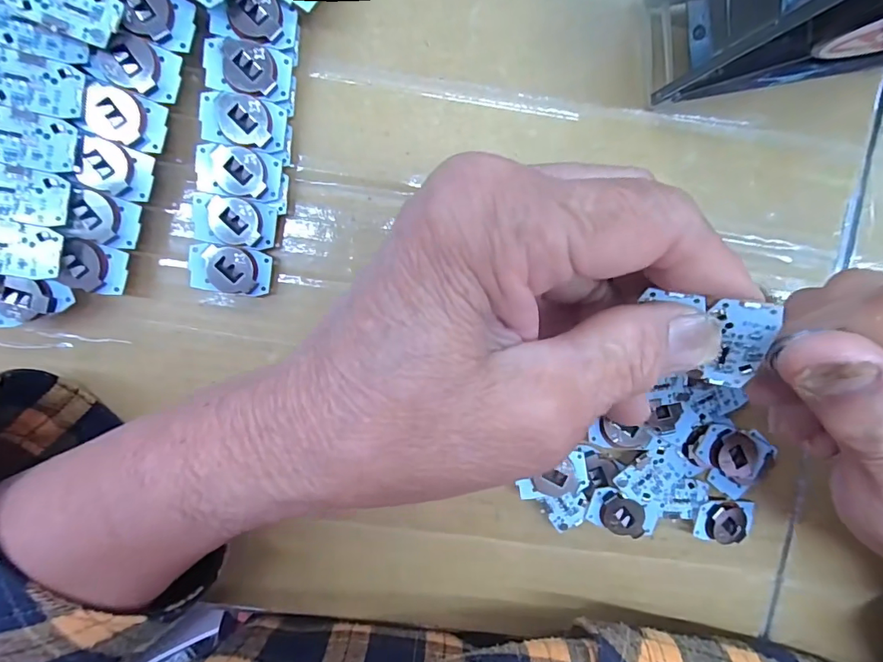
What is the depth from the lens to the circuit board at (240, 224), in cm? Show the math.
Edges: (192, 216), (276, 227)
True size across the line of sight: about 3.2 cm
Apparent size = sqrt((276 - 192)^2 + (227 - 216)^2) = 85 px
Focal length: about 460 px
Distance = focal length * true size / apparent size = 460 * 3.2 / 85 = 17.3 cm
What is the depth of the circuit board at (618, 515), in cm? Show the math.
Edges: (590, 501), (654, 528)
True size across the line of sight: about 2.9 cm
Apparent size = sqrt((654 - 590)^2 + (528 - 501)^2) = 69 px
Distance = focal length * true size / apparent size = 460 * 2.9 / 69 = 19.3 cm
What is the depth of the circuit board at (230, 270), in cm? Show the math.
Edges: (187, 265), (272, 275)
True size across the line of sight: about 3.3 cm
Apparent size = sqrt((272 - 187)^2 + (275 - 265)^2) = 86 px
Distance = focal length * true size / apparent size = 460 * 3.3 / 86 = 17.7 cm
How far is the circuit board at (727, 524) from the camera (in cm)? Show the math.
Edges: (694, 522), (752, 522)
True size across the line of sight: about 2.5 cm
Apparent size = 752 - 694 = 58 px
Distance = focal length * true size / apparent size = 460 * 2.5 / 58 = 19.8 cm
